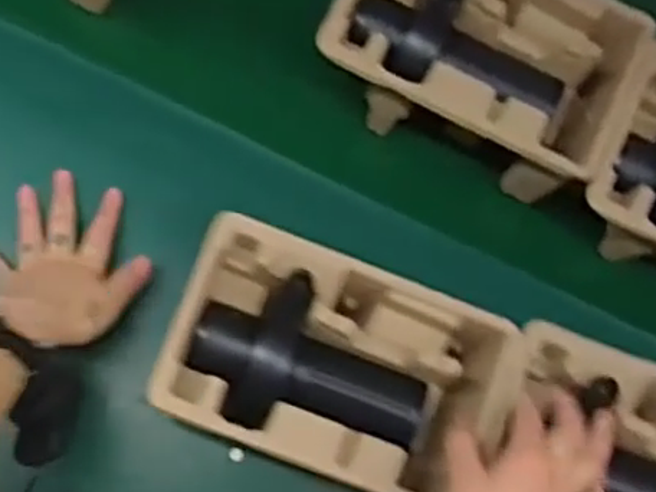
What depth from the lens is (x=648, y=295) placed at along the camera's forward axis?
0.790m

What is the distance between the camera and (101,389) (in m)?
0.689

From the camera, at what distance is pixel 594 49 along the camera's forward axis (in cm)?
68.6

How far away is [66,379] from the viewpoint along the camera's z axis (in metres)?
0.549

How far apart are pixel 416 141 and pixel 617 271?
0.211m

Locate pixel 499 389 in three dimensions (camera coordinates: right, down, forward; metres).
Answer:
(0.119, 0.101, 0.604)

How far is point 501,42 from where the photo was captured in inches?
28.16

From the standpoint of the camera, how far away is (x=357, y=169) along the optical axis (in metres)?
0.835

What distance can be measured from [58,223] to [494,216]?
0.371 metres

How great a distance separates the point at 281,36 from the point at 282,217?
0.704 ft

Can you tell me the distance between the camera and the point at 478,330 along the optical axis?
0.619 m

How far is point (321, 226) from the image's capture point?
80.8 centimetres

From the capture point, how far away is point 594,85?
2.368 ft

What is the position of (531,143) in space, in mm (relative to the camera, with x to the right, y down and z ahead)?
(149, -73, 661)

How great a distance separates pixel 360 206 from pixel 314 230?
0.161ft

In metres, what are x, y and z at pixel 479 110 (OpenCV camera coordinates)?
(0.108, -0.095, 0.648)
